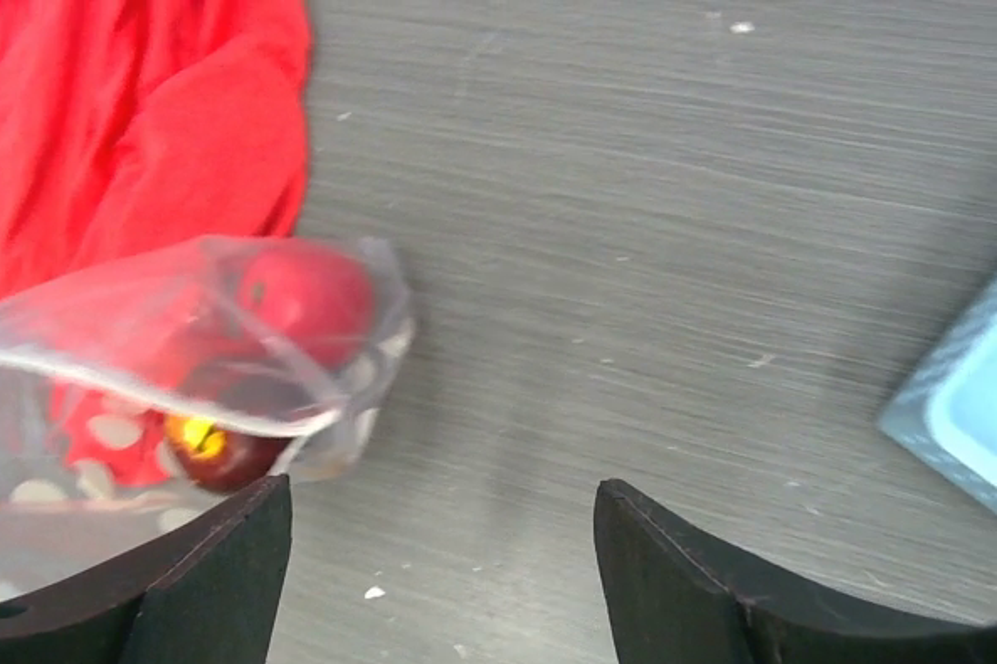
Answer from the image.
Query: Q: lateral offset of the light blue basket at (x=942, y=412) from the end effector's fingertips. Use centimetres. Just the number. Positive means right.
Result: 21.9
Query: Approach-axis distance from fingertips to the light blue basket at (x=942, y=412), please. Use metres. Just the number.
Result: 0.102
